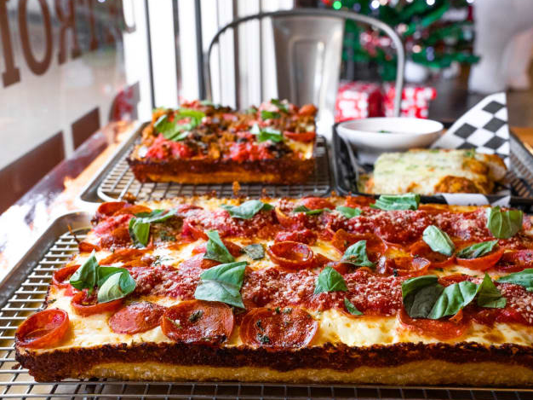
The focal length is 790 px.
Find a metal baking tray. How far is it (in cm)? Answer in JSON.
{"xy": [145, 192], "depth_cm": 72.1}
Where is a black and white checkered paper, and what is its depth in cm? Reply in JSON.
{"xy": [482, 140], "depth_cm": 79.1}
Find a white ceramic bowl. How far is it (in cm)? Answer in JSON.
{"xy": [390, 133], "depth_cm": 77.9}
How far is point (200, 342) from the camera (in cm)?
48.4
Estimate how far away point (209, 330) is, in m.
0.492
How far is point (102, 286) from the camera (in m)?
0.508
